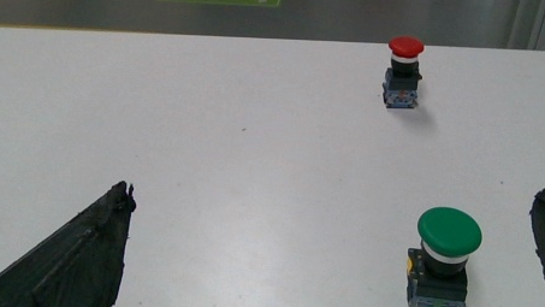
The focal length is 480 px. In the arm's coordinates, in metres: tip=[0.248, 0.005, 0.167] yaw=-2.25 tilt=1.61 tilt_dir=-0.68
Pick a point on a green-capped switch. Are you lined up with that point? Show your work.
Green-capped switch: pixel (445, 264)
Where the gripper would land if lowered straight down: below the image
Gap right in the image: about 0.083 m
Gap up in the image: about 0.125 m
Image right, in the arm's axes = (cos(yaw), sin(yaw)) = (cos(-2.25), sin(-2.25)) = (-0.628, -0.778)
Image up, in the arm's axes = (-sin(yaw), cos(yaw)) = (0.778, -0.628)
Move = gap right * image right + gap up * image up = 0.083 * (-0.628, -0.778) + 0.125 * (0.778, -0.628) = (0.045, -0.143) m
Goal = tip + move = (0.248, 0.005) + (0.045, -0.143) = (0.293, -0.138) m
Distance to move = sqrt(0.045^2 + (-0.143)^2) = 0.150 m
Lined up (within 0.02 m)? 0.150 >= 0.02, so no
